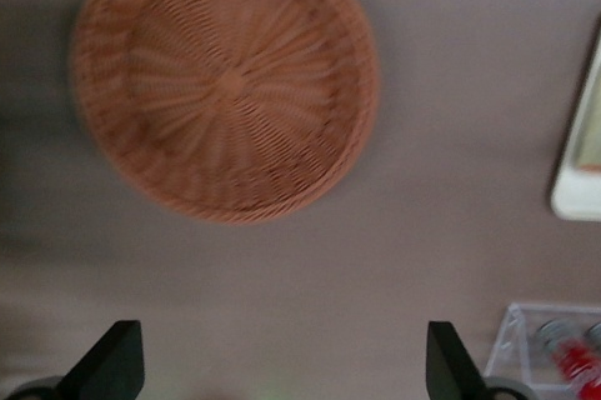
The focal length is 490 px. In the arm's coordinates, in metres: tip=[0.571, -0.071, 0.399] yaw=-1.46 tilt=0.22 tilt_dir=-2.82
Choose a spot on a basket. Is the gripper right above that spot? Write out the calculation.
Basket: pixel (225, 68)
Where the gripper would land: (293, 88)
Offset right in the picture ≈ -0.071 m
Offset up in the picture ≈ 0.024 m
Picture right, in the arm's axes = (cos(yaw), sin(yaw)) = (cos(-1.46), sin(-1.46)) = (0.111, -0.994)
Picture up, in the arm's axes = (-sin(yaw), cos(yaw)) = (0.994, 0.111)
Move = offset right × picture right + offset up × picture up = -0.071 × (0.111, -0.994) + 0.024 × (0.994, 0.111) = (0.016, 0.073) m
Goal = tip + move = (0.571, -0.071) + (0.016, 0.073) = (0.587, 0.002) m
Length of the move = √(0.016² + 0.073²) = 0.075 m
Lined up (within 0.02 m)? 0.075 ≥ 0.02, so no
